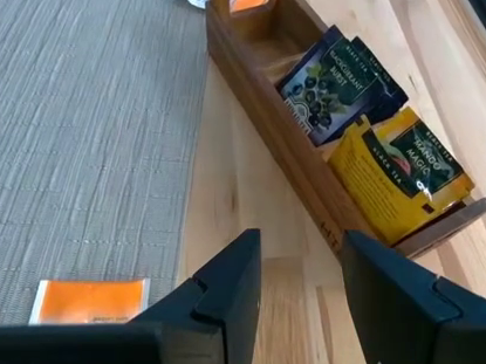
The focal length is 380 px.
Must the jaws be moved left so they line up with the narrow wooden tray @ [267, 112]? Answer yes or no. -> Yes
Still short of the narrow wooden tray @ [267, 112] after the jaws advance 40 centimetres straight ahead? Answer yes or no. -> No
